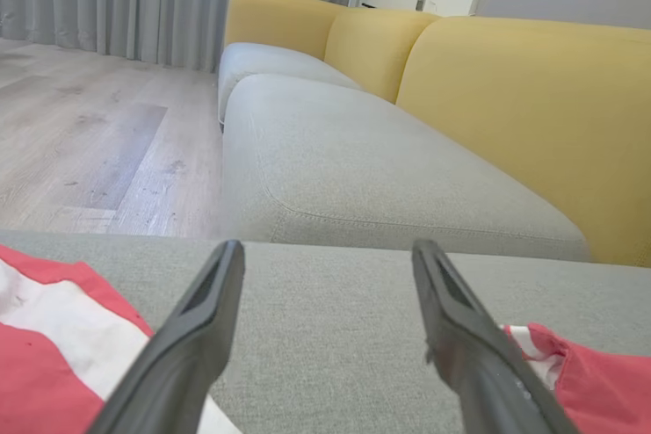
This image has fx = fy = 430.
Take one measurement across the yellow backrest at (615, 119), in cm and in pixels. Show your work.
True span ≈ 41.4 cm
Edges: (591, 250), (632, 29)
Apparent span = √((632 - 591)² + (250 - 29)²) = 225 px
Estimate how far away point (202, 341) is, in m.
0.08
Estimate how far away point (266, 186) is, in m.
0.62
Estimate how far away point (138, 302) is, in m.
0.26
